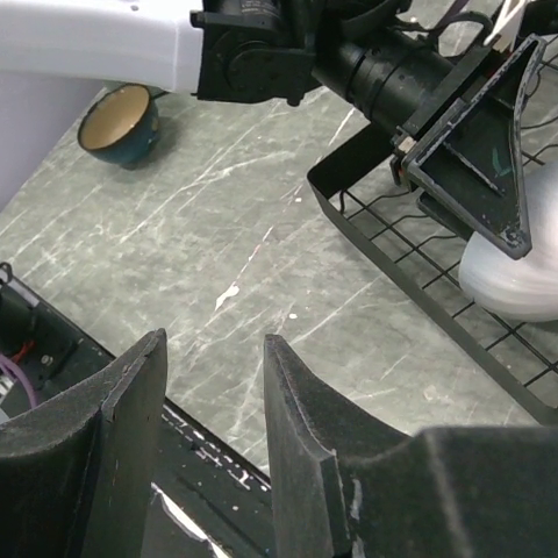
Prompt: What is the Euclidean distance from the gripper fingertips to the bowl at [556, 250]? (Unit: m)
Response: 0.254 m

